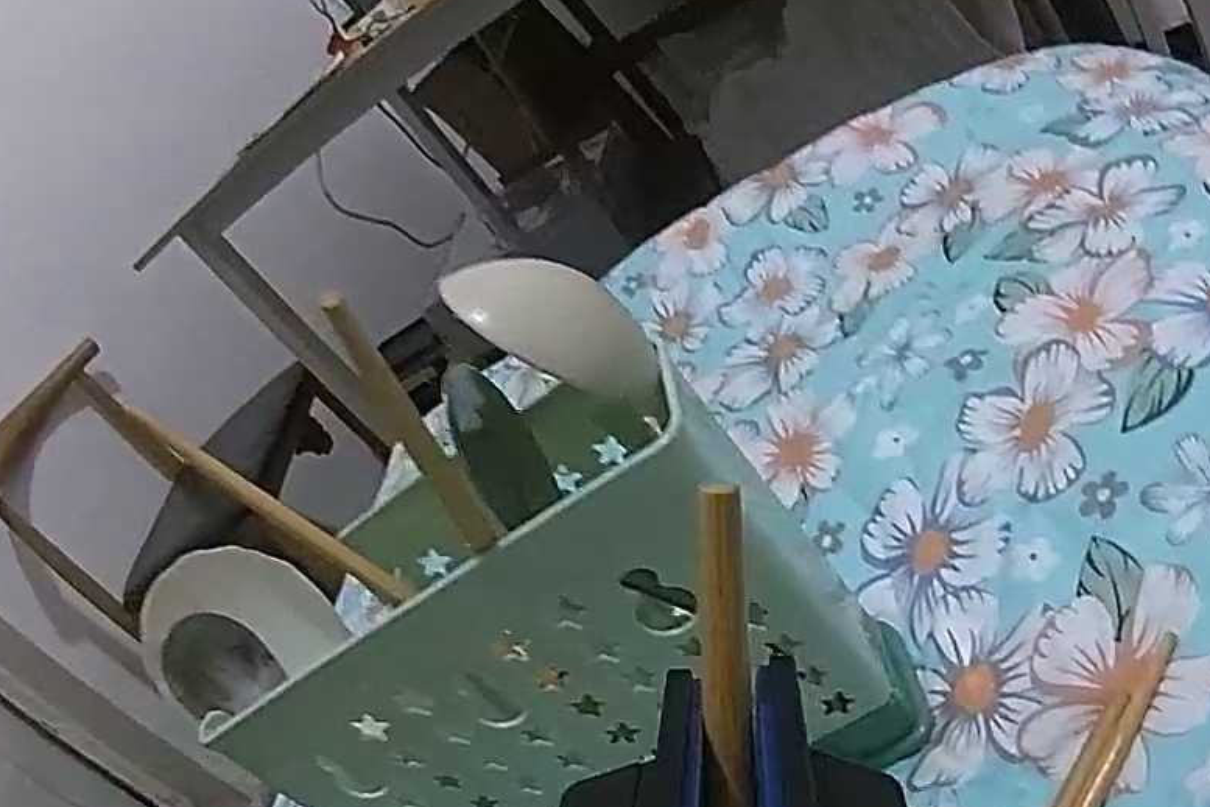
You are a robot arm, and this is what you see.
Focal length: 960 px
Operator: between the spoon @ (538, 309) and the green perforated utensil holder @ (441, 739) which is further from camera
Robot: The more distant is the green perforated utensil holder.
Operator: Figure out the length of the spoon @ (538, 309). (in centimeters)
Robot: Roughly 5.5 cm at its longest.
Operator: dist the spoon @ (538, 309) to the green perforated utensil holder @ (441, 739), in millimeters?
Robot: Straight line: 131 mm.
